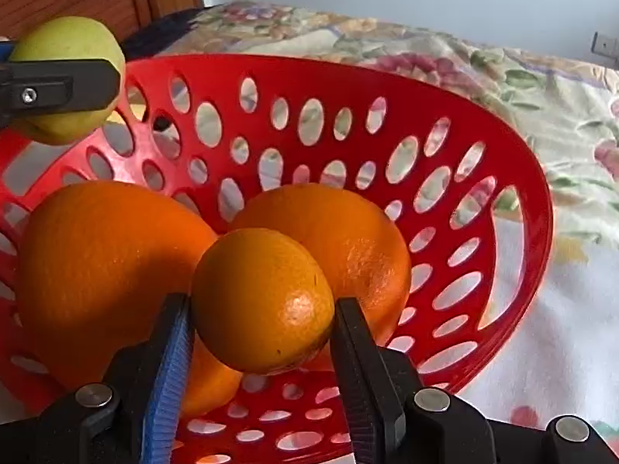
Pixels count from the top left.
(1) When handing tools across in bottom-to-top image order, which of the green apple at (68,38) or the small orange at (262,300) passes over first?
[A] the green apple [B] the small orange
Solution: B
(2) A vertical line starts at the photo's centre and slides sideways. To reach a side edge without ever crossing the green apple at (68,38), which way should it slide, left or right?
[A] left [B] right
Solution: B
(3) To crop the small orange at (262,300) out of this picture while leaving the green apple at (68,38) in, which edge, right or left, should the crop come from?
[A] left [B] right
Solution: B
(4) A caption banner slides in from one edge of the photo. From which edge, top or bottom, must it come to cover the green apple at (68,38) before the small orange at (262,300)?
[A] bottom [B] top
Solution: B
